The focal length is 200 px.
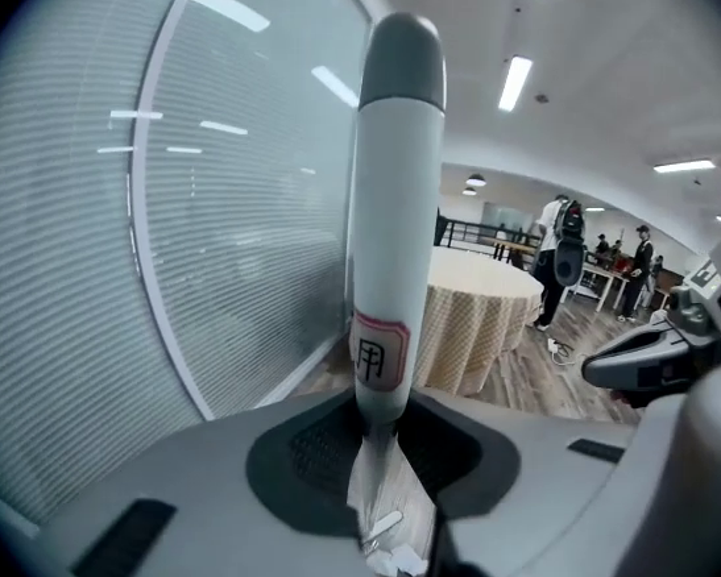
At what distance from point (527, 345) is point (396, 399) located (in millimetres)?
2185

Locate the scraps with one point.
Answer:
(394, 557)

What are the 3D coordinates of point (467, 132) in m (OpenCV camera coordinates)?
(2.111, -3.221, 3.108)

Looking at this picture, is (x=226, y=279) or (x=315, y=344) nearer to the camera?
(x=226, y=279)

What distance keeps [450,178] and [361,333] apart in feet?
17.758

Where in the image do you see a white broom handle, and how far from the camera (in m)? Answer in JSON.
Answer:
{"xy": [394, 219], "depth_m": 0.052}

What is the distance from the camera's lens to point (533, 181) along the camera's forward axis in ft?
10.135

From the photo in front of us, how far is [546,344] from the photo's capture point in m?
1.493

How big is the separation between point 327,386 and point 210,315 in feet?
2.615

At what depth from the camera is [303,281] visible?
105.1cm

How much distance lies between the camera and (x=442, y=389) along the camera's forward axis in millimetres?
791

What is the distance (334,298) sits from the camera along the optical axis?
1.405 meters

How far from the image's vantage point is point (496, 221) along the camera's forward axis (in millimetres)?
4217

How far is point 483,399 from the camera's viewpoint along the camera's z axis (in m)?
1.010

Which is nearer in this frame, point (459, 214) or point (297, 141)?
point (297, 141)

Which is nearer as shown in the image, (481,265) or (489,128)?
(481,265)

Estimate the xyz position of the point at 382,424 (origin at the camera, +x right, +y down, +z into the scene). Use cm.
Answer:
(1.0, 6.9, 8.8)

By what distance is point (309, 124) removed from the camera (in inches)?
29.59

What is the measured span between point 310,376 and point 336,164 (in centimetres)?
129.0
